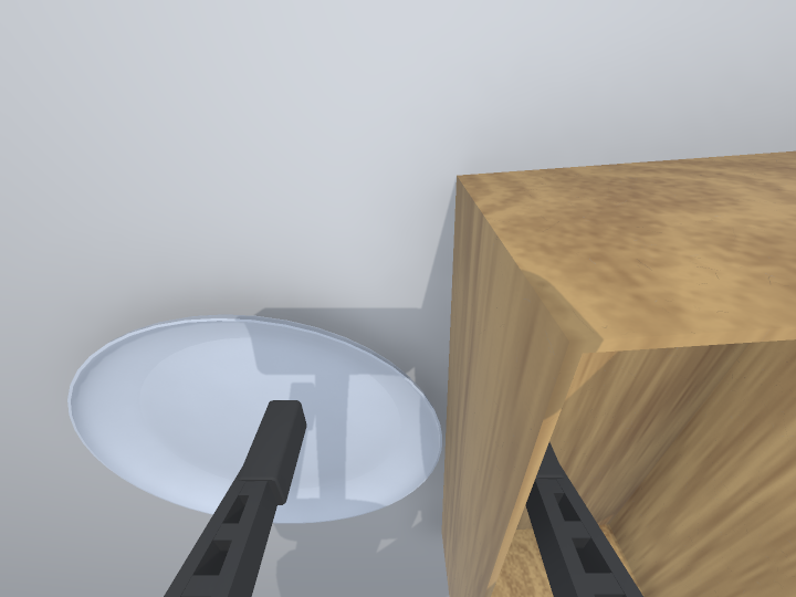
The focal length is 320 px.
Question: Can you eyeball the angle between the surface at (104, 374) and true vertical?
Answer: 60 deg

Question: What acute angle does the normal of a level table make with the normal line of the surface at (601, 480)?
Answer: 0 deg

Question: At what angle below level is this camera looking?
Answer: 55 deg

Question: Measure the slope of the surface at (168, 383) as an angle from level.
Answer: 0 deg

